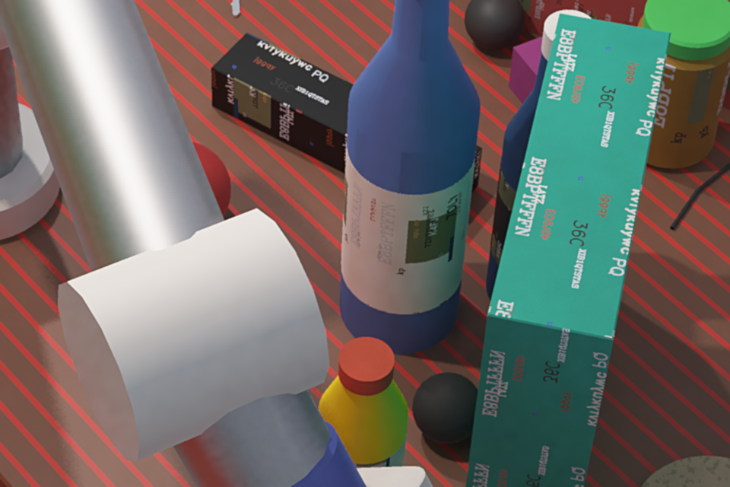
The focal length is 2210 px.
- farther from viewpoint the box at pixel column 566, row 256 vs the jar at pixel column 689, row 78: jar
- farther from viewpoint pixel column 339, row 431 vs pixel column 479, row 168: pixel column 479, row 168
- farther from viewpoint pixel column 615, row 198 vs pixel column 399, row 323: pixel column 399, row 323
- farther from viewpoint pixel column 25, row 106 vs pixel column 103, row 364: pixel column 25, row 106
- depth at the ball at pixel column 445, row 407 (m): 1.3
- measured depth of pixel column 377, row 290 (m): 1.3
